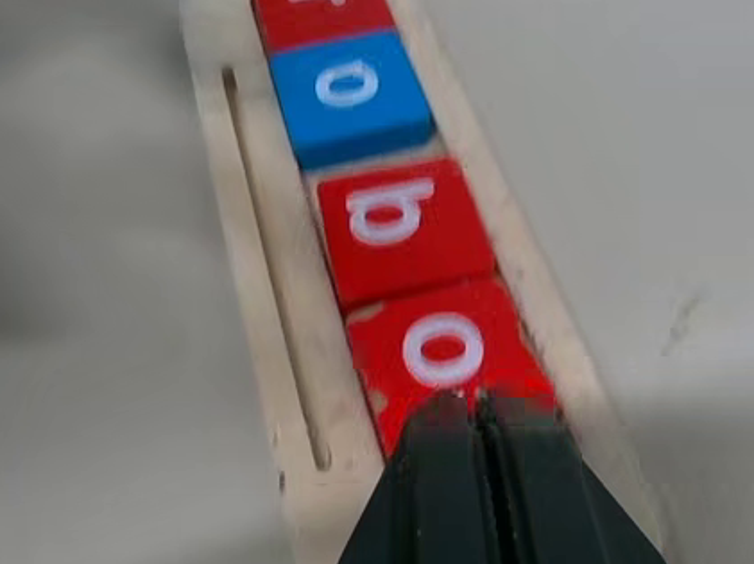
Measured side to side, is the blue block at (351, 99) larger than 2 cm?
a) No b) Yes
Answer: b
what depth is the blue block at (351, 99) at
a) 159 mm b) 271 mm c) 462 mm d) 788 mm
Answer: a
